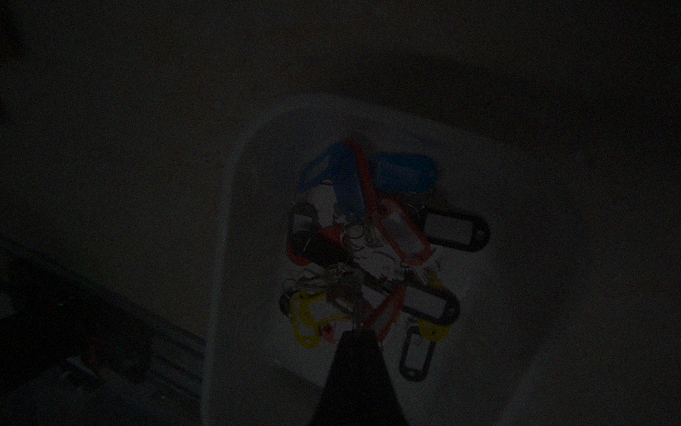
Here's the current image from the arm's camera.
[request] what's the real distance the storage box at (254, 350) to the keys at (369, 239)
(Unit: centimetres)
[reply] Best guess: 13.3 centimeters.
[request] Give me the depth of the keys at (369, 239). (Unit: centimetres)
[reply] The keys at (369, 239) sits about 16.8 centimeters away.
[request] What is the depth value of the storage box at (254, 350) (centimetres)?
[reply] Maybe 19.8 centimeters.
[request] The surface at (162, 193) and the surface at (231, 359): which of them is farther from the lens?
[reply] The surface at (162, 193) is deeper.
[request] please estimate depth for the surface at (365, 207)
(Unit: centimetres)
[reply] Somewhere near 15.2 centimeters.
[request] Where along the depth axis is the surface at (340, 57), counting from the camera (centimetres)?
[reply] Around 15.4 centimeters.
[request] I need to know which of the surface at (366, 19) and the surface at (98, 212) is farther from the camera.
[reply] The surface at (98, 212) is deeper.
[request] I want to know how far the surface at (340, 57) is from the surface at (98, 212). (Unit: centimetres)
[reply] I'd say 27.4 centimeters.
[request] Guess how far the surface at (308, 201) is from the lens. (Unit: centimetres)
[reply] Roughly 17.3 centimeters from the viewpoint.
